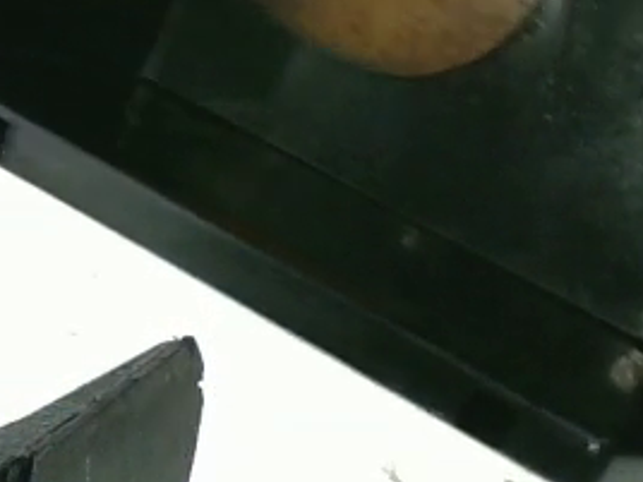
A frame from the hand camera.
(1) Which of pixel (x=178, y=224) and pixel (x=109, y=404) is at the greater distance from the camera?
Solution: pixel (x=178, y=224)
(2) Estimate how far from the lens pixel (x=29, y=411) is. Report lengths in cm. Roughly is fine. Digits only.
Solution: 26
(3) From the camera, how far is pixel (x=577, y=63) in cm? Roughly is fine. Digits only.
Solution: 20
